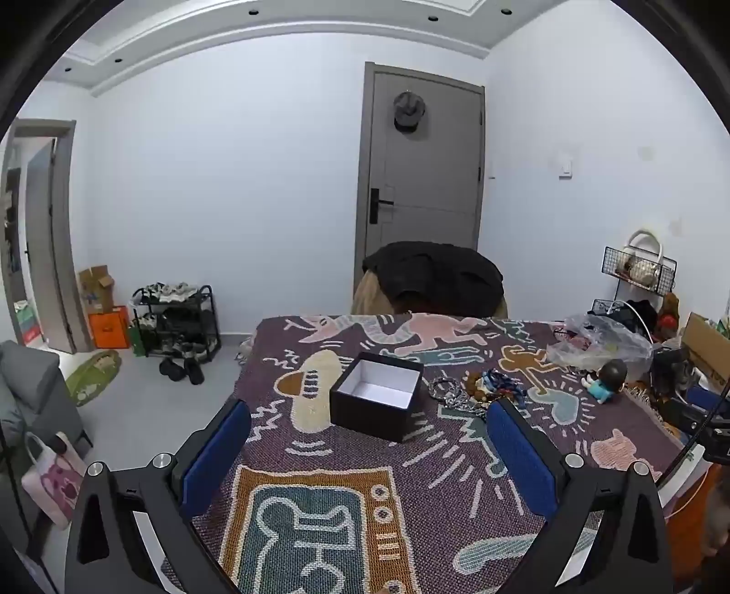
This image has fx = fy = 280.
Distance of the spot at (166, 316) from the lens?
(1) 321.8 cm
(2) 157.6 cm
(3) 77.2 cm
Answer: 2
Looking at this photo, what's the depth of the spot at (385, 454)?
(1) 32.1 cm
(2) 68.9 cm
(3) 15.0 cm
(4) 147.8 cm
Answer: 1
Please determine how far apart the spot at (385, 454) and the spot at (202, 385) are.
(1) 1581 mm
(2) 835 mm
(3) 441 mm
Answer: 1
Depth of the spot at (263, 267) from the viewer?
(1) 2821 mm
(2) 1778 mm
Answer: 2
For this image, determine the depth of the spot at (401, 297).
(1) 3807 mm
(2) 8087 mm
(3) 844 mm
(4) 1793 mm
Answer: 3
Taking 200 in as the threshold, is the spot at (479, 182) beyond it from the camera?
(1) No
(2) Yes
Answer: 1
